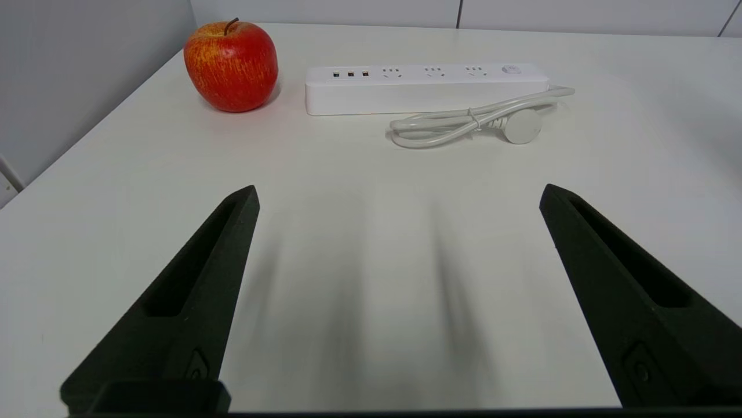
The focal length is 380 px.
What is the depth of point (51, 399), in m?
0.165
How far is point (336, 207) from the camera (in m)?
0.265
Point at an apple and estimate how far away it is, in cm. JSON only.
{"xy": [230, 50], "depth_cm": 31.6}
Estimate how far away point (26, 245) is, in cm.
23.2
